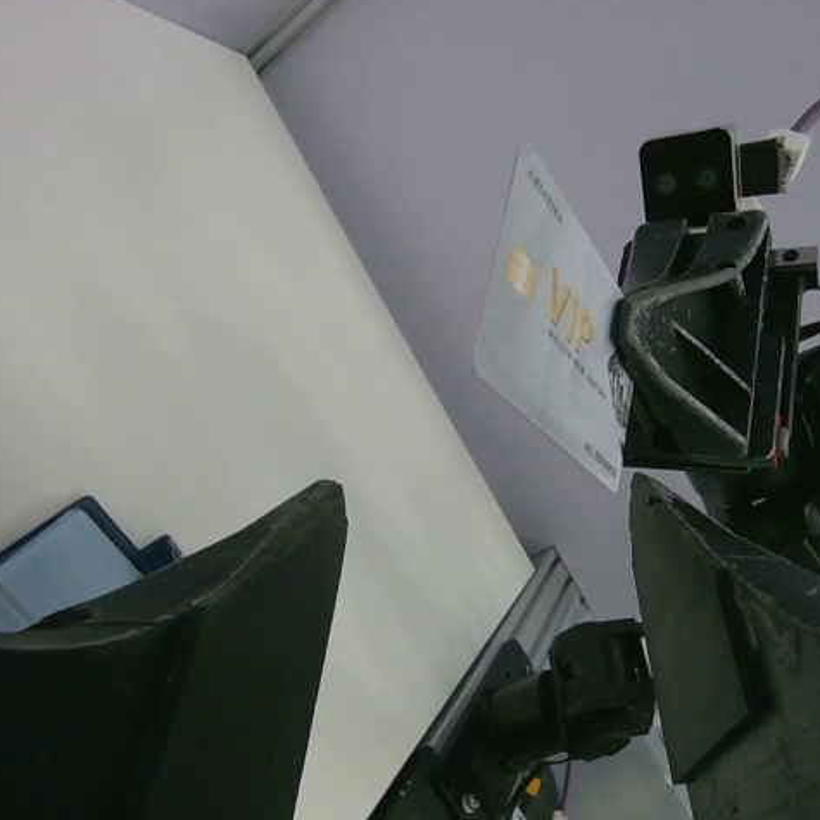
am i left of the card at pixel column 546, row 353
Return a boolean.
True

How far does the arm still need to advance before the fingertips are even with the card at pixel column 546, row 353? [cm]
About 2.4 cm.

